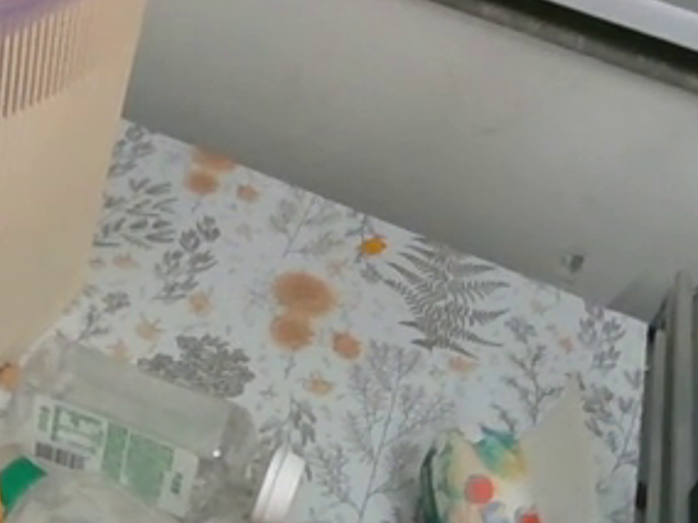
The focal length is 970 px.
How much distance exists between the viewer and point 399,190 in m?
0.950

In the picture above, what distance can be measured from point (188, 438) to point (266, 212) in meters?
0.292

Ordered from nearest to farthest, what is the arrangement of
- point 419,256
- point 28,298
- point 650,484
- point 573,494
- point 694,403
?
point 573,494 → point 28,298 → point 650,484 → point 694,403 → point 419,256

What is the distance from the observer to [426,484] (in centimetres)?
57.7

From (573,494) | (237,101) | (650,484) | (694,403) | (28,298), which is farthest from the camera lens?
(237,101)

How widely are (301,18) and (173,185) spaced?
216mm

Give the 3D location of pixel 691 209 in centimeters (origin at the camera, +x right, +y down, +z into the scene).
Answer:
(30.4, -4.7, 86.3)

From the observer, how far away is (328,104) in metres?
0.920

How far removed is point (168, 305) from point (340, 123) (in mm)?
328

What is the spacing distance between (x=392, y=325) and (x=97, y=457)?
0.255 metres

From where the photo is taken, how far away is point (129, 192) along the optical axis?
754 mm

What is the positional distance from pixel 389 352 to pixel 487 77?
296mm

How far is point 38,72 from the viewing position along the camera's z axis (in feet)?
1.500

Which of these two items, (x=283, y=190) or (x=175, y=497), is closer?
(x=175, y=497)

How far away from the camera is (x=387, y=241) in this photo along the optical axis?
2.577ft

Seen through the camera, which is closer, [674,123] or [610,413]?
[610,413]

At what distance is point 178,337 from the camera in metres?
0.648

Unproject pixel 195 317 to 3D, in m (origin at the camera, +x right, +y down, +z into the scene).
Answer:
(-0.104, 0.037, 0.666)

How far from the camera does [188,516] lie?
1.720ft

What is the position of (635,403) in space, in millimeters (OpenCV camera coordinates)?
(203, 99, 708)

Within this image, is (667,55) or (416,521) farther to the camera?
(667,55)

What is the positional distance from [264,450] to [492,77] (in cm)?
41.6

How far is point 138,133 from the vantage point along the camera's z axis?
32.12 inches
